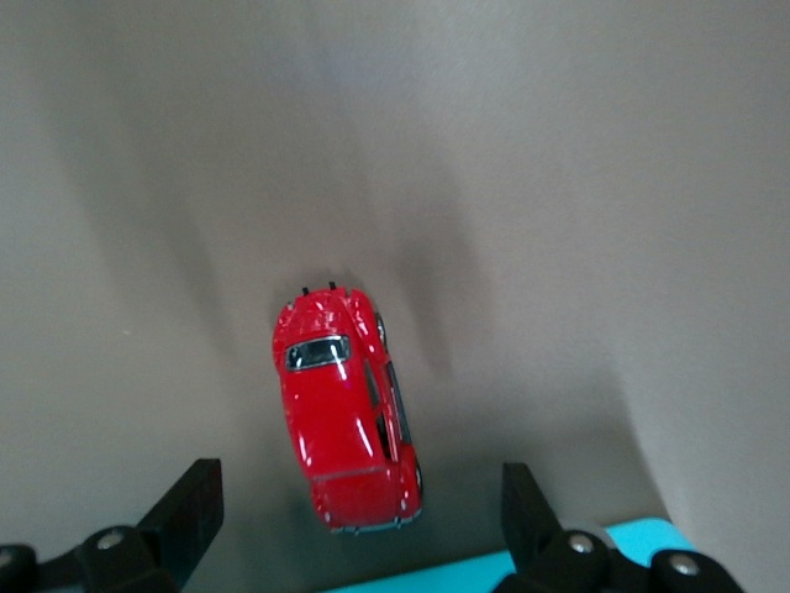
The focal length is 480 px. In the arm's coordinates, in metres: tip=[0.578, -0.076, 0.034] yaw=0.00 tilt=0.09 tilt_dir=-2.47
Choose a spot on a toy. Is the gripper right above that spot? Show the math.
Toy: pixel (346, 408)
Where the gripper would land: (371, 452)
Offset right in the picture ≈ -0.009 m
Offset up in the picture ≈ 0.018 m
Picture right, in the arm's axes = (cos(yaw), sin(yaw)) = (cos(0.00), sin(0.00)) = (1.000, 0.000)
Picture up, in the arm's axes = (-sin(yaw), cos(yaw)) = (0.000, 1.000)
Move = offset right × picture right + offset up × picture up = -0.009 × (1.000, 0.000) + 0.018 × (0.000, 1.000) = (-0.009, 0.018) m
New position = tip + move = (0.578, -0.076) + (-0.009, 0.018) = (0.569, -0.058) m
Length of the move = √((-0.009)² + 0.018²) = 0.02012 m
Lined up (within 0.02 m)? 0.02012 ≥ 0.02, so no
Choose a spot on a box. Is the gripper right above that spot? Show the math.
Box: pixel (647, 536)
Where the gripper would land: (371, 452)
Offset right in the picture ≈ 0.109 m
Offset up in the picture ≈ -0.043 m
Picture right, in the arm's axes = (cos(yaw), sin(yaw)) = (cos(0.00), sin(0.00)) = (1.000, 0.000)
Picture up, in the arm's axes = (-sin(yaw), cos(yaw)) = (0.000, 1.000)
Move = offset right × picture right + offset up × picture up = 0.109 × (1.000, 0.000) + (-0.043) × (0.000, 1.000) = (0.109, -0.043) m
New position = tip + move = (0.578, -0.076) + (0.109, -0.043) = (0.687, -0.119) m
Length of the move = √(0.109² + (-0.043)²) = 0.117 m
Lined up (within 0.02 m)? 0.117 ≥ 0.02, so no
